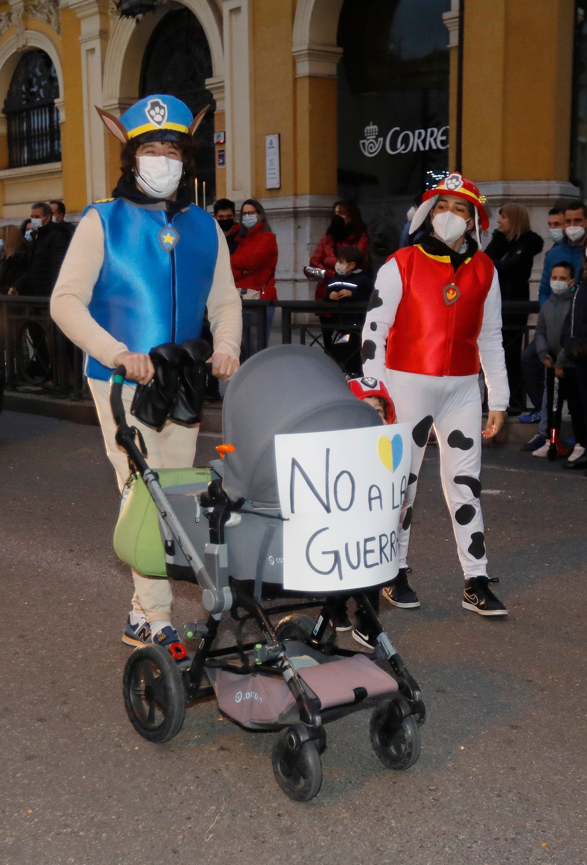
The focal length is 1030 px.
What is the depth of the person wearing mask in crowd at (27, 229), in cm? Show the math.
Edges: (25, 219), (30, 243)
Physical size ≈ 33.3 cm
Size in pixels = √((30 − 25)² + (243 − 219)²) = 25 px
Depth = focal length × physical size ÷ size in pixels = 1030 × 33.3 ÷ 25 = 1372.0 cm
